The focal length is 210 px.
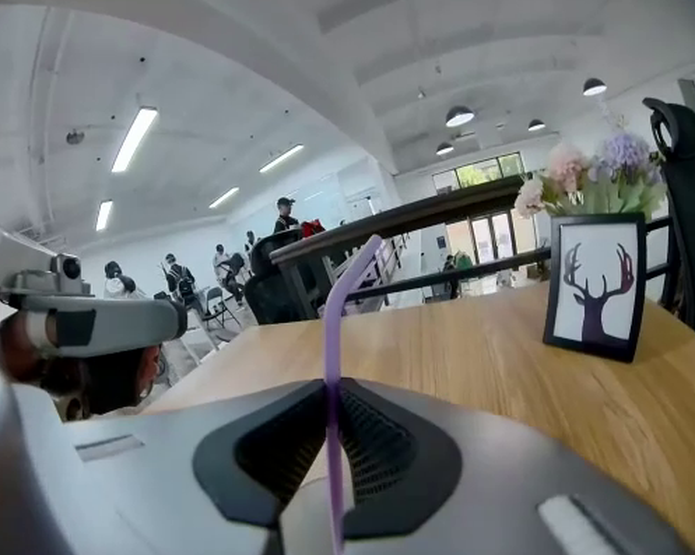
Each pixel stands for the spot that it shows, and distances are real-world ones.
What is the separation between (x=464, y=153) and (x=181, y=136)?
7.821 metres

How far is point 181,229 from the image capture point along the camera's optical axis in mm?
4940

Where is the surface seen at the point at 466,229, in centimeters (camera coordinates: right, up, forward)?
(453.1, 180.0, 739.1)

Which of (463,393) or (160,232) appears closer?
(463,393)

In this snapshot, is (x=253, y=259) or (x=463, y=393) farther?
(x=253, y=259)

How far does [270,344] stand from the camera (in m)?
0.630

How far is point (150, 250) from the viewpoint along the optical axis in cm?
416.5

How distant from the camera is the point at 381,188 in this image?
4919 mm

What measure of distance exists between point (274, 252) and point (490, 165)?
798.3 centimetres

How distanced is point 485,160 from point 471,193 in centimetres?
774.2

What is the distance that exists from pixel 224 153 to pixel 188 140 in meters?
1.108

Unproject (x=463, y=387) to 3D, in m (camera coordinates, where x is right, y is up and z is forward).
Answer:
(0.176, -0.166, 0.277)

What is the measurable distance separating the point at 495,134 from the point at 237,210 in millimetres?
8203

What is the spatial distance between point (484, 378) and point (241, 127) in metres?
5.161

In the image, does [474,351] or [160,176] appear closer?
[474,351]

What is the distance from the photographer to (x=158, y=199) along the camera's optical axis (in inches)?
167.04

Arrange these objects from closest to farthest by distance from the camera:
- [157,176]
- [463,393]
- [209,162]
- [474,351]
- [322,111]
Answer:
[463,393] → [474,351] → [322,111] → [157,176] → [209,162]

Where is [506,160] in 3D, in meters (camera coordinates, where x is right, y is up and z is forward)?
(5.277, 3.836, 5.516)

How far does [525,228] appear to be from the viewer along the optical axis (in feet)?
20.076

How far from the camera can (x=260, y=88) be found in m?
2.692

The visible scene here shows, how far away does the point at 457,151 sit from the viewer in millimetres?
5996

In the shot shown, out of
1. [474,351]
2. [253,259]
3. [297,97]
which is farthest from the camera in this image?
[297,97]

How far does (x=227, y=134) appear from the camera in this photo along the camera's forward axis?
351.5cm
